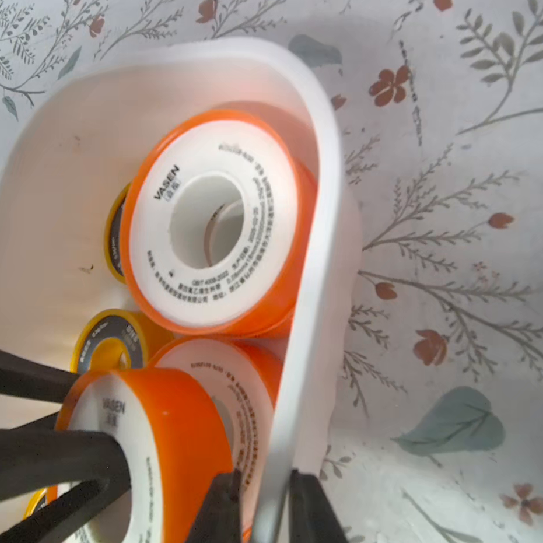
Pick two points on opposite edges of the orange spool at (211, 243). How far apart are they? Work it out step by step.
Actual size ≈ 7.0 cm
Opposite edges: (196, 334), (235, 111)
Size in pixels = √((235 − 196)² + (334 − 111)²) = 226 px
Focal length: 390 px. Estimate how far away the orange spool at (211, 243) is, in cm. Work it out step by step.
Depth = focal length × actual size / size in pixels = 390 × 7.0 / 226 = 12.1 cm
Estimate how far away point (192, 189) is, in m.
0.138
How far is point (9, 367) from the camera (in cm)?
12.7
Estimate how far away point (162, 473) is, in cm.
10.6
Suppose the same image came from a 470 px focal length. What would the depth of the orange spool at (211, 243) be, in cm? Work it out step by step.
Depth = focal length × actual size / size in pixels = 470 × 7.0 / 226 = 14.6 cm
